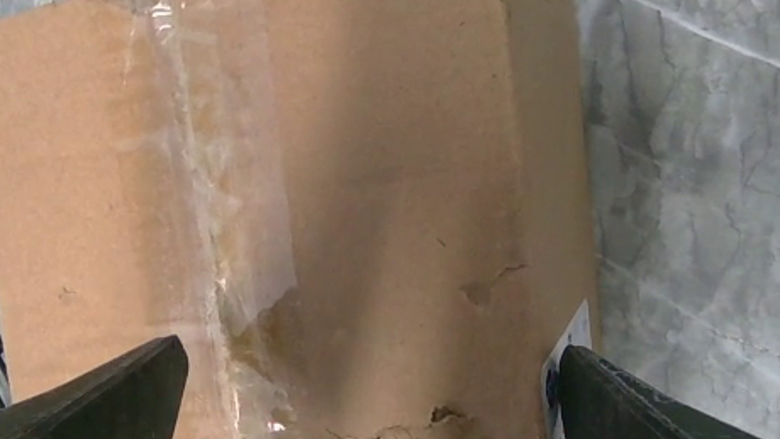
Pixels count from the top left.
The box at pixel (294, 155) sits 1.9 inches from the gripper's fingertips.
